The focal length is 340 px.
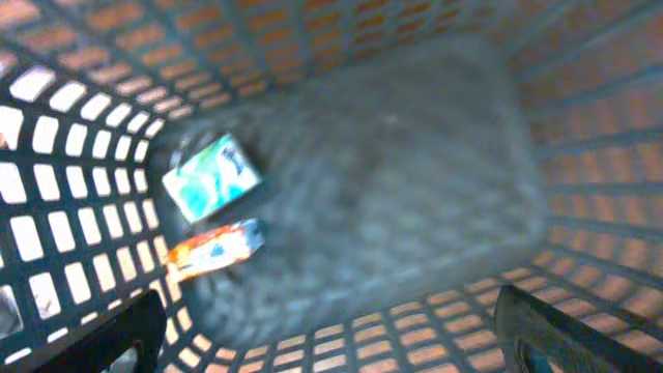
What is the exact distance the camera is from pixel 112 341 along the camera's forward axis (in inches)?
2.88

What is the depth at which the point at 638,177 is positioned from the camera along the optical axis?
0.724ft

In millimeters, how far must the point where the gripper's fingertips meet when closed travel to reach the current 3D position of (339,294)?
245

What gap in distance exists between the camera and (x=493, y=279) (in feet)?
0.999

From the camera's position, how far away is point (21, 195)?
19.5 cm

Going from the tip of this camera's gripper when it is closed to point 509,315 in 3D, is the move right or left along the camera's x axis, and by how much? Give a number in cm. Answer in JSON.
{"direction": "right", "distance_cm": 4.8}

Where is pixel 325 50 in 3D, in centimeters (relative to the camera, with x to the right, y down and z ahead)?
(-0.6, -11.1, 27.2)

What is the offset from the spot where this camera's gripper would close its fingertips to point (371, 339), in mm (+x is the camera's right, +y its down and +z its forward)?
(32, 88, 174)

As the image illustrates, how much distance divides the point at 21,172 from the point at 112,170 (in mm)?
74

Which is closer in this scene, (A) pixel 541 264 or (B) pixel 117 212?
(B) pixel 117 212

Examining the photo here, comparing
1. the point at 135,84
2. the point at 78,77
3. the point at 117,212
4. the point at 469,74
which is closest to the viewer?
the point at 78,77

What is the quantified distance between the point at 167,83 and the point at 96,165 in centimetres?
8.4

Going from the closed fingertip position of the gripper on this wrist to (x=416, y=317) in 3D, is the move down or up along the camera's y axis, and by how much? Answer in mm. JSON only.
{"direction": "down", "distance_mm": 76}

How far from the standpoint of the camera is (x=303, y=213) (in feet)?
1.082

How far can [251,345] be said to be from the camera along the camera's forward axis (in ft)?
1.038

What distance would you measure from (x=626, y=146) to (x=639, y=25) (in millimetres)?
75

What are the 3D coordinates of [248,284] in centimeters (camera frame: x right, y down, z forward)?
(-8.3, 9.5, 33.0)

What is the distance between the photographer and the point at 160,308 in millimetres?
95

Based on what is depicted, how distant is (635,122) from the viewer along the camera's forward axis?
212mm

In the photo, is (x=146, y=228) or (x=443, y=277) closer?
(x=146, y=228)

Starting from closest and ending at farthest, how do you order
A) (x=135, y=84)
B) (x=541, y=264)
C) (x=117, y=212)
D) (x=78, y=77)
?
1. (x=78, y=77)
2. (x=135, y=84)
3. (x=117, y=212)
4. (x=541, y=264)

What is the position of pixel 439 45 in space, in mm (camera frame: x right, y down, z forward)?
(102, -136, 321)

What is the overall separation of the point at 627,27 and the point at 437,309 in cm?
23.3

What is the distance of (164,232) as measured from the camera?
0.317m

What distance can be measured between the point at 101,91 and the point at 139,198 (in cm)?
10.3

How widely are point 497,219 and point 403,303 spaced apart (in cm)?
12.4
